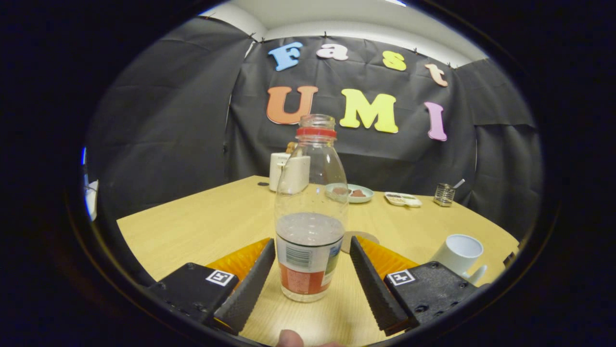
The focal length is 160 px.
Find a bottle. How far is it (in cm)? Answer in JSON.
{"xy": [311, 207], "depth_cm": 10.9}
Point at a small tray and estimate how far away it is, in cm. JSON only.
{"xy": [401, 199], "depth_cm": 51.5}
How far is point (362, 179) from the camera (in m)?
0.778
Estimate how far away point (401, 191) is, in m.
0.766
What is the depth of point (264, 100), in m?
0.790
